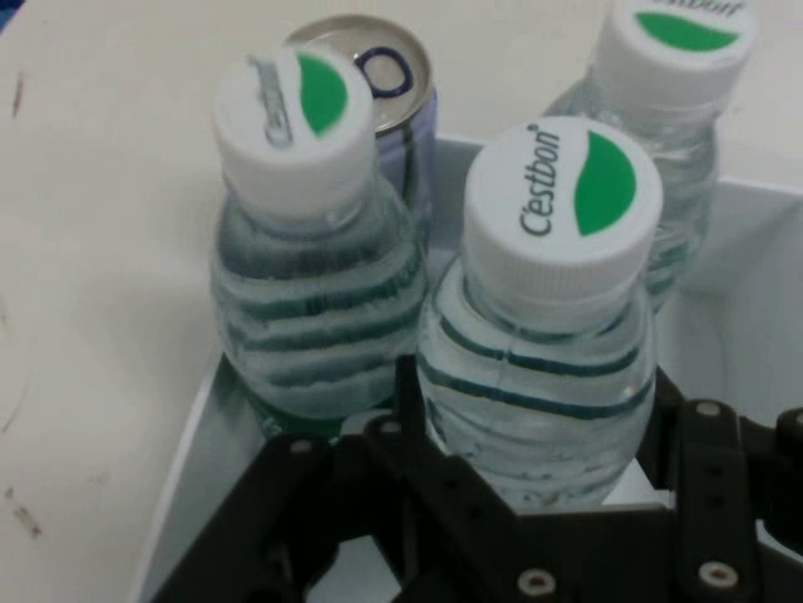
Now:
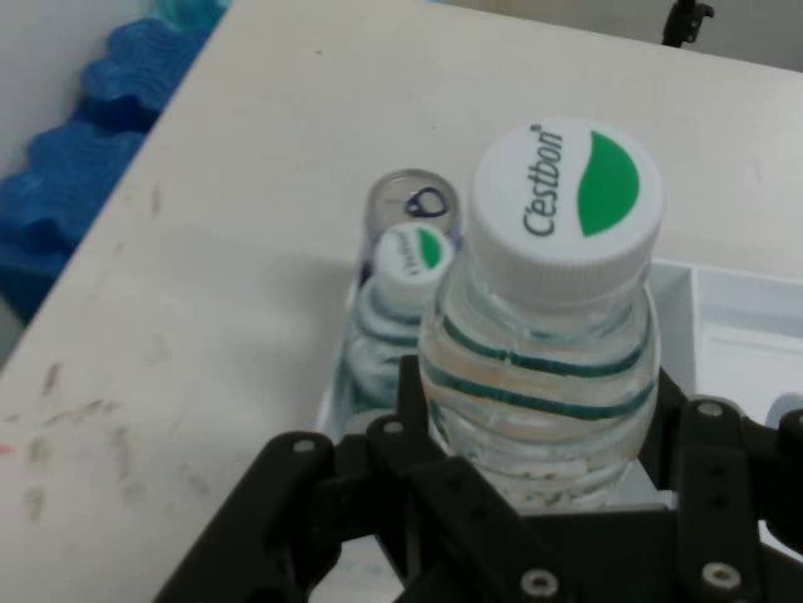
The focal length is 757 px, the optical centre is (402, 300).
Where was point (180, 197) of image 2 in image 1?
[51, 89]
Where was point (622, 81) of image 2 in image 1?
out of view
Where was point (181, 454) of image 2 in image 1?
[18, 467]
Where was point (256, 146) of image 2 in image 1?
[166, 19]
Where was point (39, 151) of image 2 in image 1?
out of view
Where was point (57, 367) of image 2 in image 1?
out of view
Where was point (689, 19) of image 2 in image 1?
out of view
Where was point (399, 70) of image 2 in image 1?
out of view
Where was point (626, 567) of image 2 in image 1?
on the gripper
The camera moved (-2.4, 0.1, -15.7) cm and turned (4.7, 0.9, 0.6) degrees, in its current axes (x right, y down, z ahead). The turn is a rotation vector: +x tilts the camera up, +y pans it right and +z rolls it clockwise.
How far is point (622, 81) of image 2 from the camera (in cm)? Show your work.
In image 1: out of view, so can't triangulate
Estimated depth ≈ 64.2 cm
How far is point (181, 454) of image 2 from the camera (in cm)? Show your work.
In image 1: (18, 467)
Lens distortion: small
Corrected for the turn = (18, 467) rotated by (-4.7, -0.9, -0.6) degrees = (-4, 539)
Shift in x = -4 - 181 = -185 px
Pixels from centre = -4 - 402 = -406 px
Depth = (focal length × move right - pixels from centre × move ahead) / shift = (757 × (-2.4) - (-406) × (-15.7)) / (-185) = (-1816.8 - 6374.2) / (-185) = -8191 / (-185) = 44.3 cm
